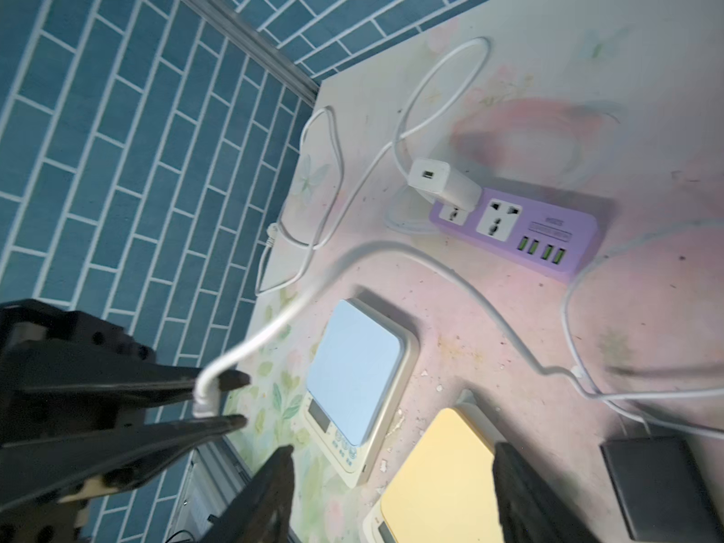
left or right from the gripper to the white plug:
right
TCP correction for the black square charger block (centimeters; use signs: + is left and down):
[-17, +11]
horizontal and vertical TCP correction for the purple power strip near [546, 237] (centimeters; use signs: + is left and down):
[-13, +0]
Fingers up or down in cam image for the white plug:
up
